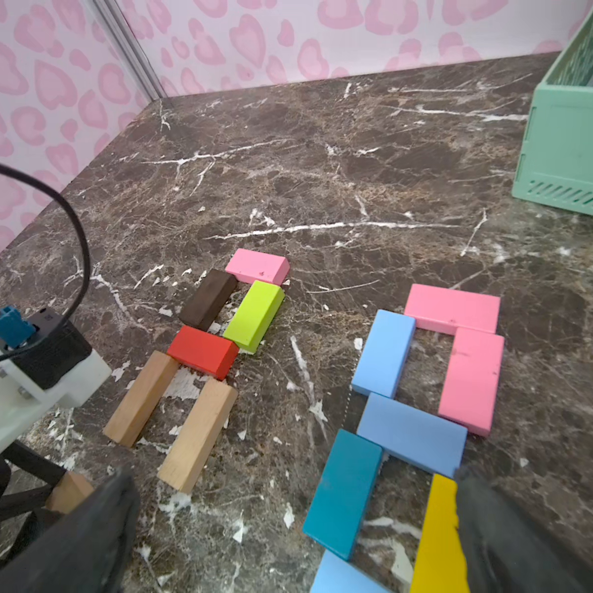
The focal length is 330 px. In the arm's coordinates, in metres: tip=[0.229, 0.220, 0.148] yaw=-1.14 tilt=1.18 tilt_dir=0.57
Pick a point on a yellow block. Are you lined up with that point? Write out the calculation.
Yellow block: pixel (440, 534)
Where the gripper would land if lowered straight down: (368, 541)
Offset right in the image ≈ 0.040 m
Offset up in the image ≈ 0.001 m
Image right, in the arm's axes = (cos(yaw), sin(yaw)) = (cos(-1.14), sin(-1.14)) = (0.418, -0.909)
Image up, in the arm's axes = (-sin(yaw), cos(yaw)) = (0.909, 0.418)
Move = offset right × image right + offset up × image up = 0.040 × (0.418, -0.909) + 0.001 × (0.909, 0.418) = (0.018, -0.036) m
Goal = tip + move = (0.229, 0.220) + (0.018, -0.036) = (0.247, 0.184) m
Length of the move = √(0.018² + (-0.036)²) = 0.040 m
Lined up (within 0.02 m)? 0.040 ≥ 0.02, so no
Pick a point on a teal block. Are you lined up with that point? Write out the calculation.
Teal block: pixel (343, 493)
Where the gripper would land if lowered straight down: (368, 541)
Offset right in the image ≈ -0.009 m
Offset up in the image ≈ 0.021 m
Image right, in the arm's axes = (cos(yaw), sin(yaw)) = (cos(-1.14), sin(-1.14)) = (0.418, -0.909)
Image up, in the arm's axes = (-sin(yaw), cos(yaw)) = (0.909, 0.418)
Move = offset right × image right + offset up × image up = -0.009 × (0.418, -0.909) + 0.021 × (0.909, 0.418) = (0.015, 0.017) m
Goal = tip + move = (0.229, 0.220) + (0.015, 0.017) = (0.244, 0.237) m
Length of the move = √(0.015² + 0.017²) = 0.023 m
Lined up (within 0.02 m)? 0.023 ≥ 0.02, so no
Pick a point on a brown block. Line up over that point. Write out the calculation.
Brown block: pixel (208, 299)
Where the gripper would land if lowered straight down: (368, 541)
Offset right in the image ≈ -0.127 m
Offset up in the image ≈ 0.184 m
Image right, in the arm's axes = (cos(yaw), sin(yaw)) = (cos(-1.14), sin(-1.14)) = (0.418, -0.909)
Image up, in the arm's axes = (-sin(yaw), cos(yaw)) = (0.909, 0.418)
Move = offset right × image right + offset up × image up = -0.127 × (0.418, -0.909) + 0.184 × (0.909, 0.418) = (0.114, 0.192) m
Goal = tip + move = (0.229, 0.220) + (0.114, 0.192) = (0.343, 0.412) m
Length of the move = √(0.114² + 0.192²) = 0.223 m
Lined up before moving (within 0.02 m)? 0.223 ≥ 0.02, so no
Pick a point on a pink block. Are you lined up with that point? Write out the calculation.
Pink block: pixel (257, 265)
Where the gripper would land if lowered straight down: (368, 541)
Offset right in the image ≈ -0.076 m
Offset up in the image ≈ 0.210 m
Image right, in the arm's axes = (cos(yaw), sin(yaw)) = (cos(-1.14), sin(-1.14)) = (0.418, -0.909)
Image up, in the arm's axes = (-sin(yaw), cos(yaw)) = (0.909, 0.418)
Move = offset right × image right + offset up × image up = -0.076 × (0.418, -0.909) + 0.210 × (0.909, 0.418) = (0.159, 0.157) m
Goal = tip + move = (0.229, 0.220) + (0.159, 0.157) = (0.388, 0.377) m
Length of the move = √(0.159² + 0.157²) = 0.223 m
Lined up (within 0.02 m)? 0.223 ≥ 0.02, so no
